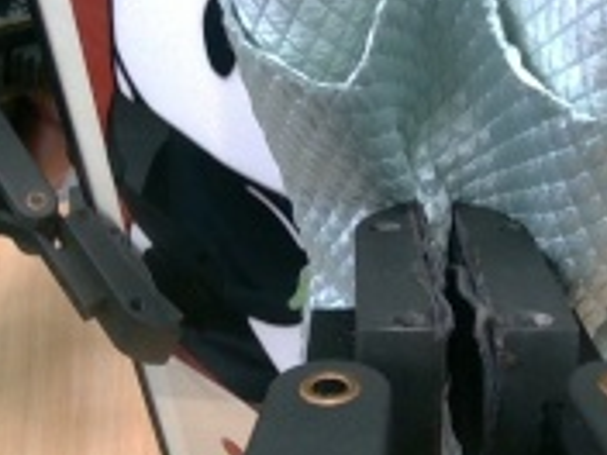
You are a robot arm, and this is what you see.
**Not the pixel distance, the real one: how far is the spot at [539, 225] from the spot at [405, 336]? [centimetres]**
Around 2.6 centimetres, point to point.

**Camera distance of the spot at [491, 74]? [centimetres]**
It's about 8.4 centimetres away.

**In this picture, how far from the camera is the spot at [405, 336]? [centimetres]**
Close to 7.6 centimetres.

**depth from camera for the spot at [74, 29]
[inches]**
It's 6.3 inches away.

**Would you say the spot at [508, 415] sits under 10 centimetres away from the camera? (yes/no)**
Yes

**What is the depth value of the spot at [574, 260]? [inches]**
I'd estimate 3.5 inches.

